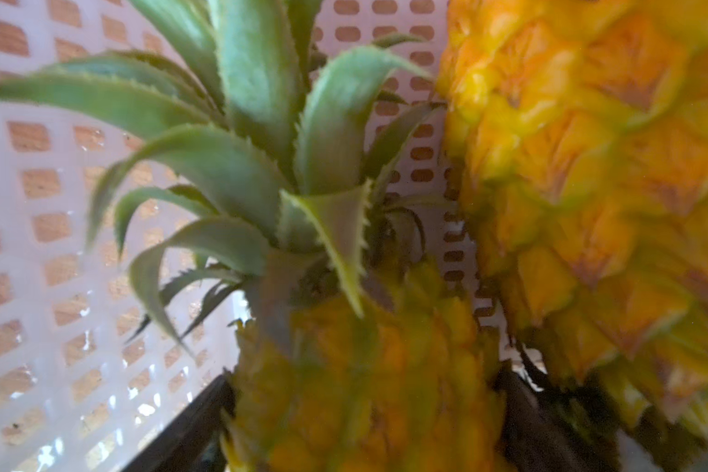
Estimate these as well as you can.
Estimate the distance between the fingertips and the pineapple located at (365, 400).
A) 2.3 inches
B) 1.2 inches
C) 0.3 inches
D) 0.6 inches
B
